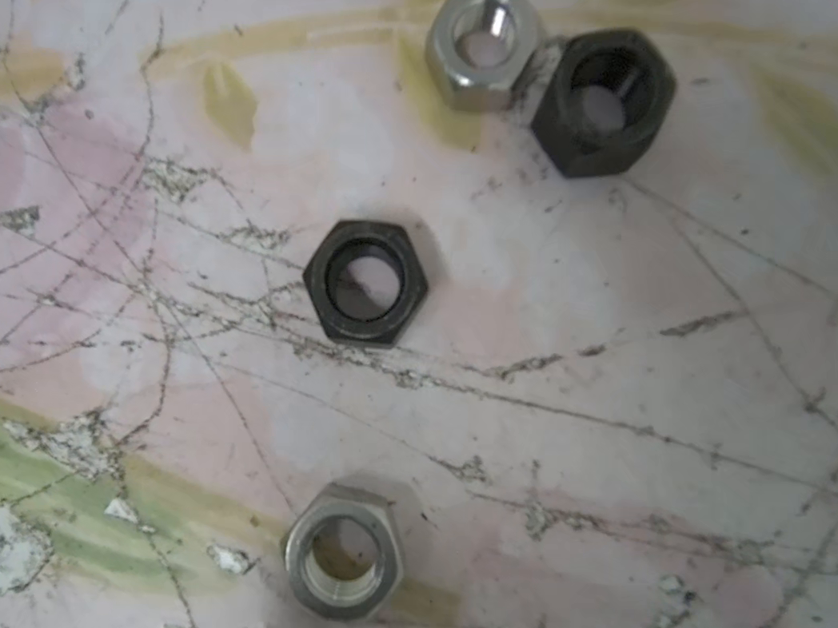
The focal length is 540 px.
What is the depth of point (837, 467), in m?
0.114
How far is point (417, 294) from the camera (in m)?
0.108
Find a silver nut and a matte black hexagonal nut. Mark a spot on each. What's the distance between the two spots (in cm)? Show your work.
Silver nut: pixel (485, 26), depth ~ 11.9 cm
Matte black hexagonal nut: pixel (602, 109), depth ~ 11.8 cm
Offset across the image ~ 3.1 cm
Depth offset = 11.9 - 11.8 = 0.1 cm
Straight-line distance = sqrt(offset across the image**2 + depth offset**2) = sqrt(3.1**2 + 0.1**2) = 3.1 cm
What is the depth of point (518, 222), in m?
0.120
